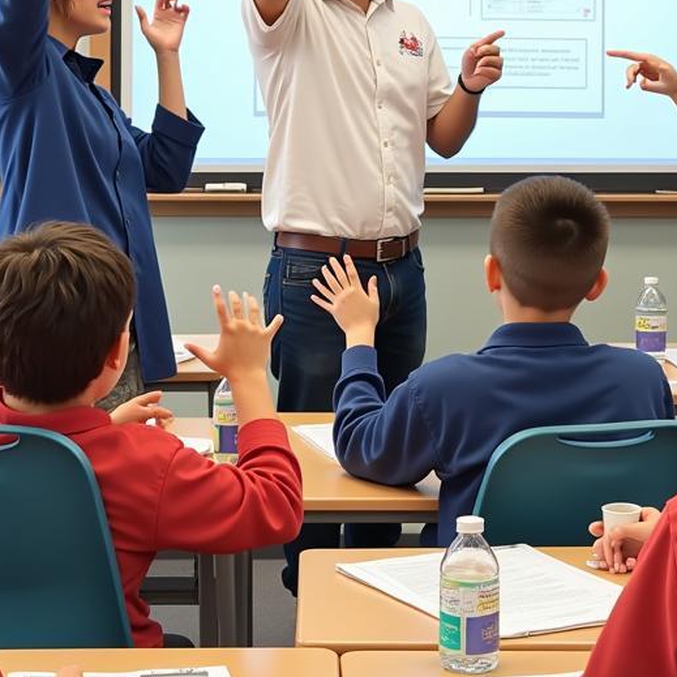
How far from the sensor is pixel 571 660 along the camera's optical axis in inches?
65.0

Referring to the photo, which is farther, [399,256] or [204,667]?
[399,256]

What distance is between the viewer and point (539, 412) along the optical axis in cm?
224

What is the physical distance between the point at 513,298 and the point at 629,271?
2.41 metres

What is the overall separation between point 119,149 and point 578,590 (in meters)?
1.59

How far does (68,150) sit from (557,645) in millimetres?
1589

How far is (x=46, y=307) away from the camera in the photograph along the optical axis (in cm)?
192

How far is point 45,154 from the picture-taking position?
9.47ft

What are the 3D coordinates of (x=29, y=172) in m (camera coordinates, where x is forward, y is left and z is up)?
(2.89, 0.59, 0.32)

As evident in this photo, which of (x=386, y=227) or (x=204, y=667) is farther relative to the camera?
(x=386, y=227)

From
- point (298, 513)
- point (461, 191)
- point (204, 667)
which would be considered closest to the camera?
point (204, 667)

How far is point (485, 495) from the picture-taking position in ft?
6.82

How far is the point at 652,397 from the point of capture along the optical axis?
7.54 feet

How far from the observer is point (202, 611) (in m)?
2.68

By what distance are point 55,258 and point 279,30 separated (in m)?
1.76

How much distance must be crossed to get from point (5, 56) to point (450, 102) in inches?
53.6

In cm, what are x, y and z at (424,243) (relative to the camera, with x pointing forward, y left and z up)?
(465, -27, 30)

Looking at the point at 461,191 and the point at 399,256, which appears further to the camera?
the point at 461,191

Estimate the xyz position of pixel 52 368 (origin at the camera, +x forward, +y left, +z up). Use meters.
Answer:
(1.95, 0.37, -0.04)

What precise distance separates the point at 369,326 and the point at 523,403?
1.30 ft

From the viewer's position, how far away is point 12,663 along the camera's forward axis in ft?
5.41

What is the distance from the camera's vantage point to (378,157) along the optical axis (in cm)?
366

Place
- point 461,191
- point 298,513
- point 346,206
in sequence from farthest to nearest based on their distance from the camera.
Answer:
point 461,191 → point 346,206 → point 298,513
